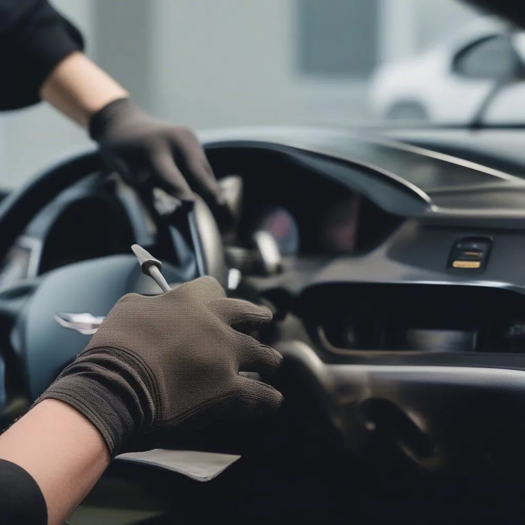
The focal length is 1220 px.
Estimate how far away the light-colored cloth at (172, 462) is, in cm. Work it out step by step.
Edges: (115, 458), (227, 468)
Real size ≈ 8.8 cm
Size in the image = sqrt((227 - 115)^2 + (468 - 458)^2) = 112 px
Distance from the camera = focal length * real size / size in the image = 1220 * 8.8 / 112 = 95.9 cm
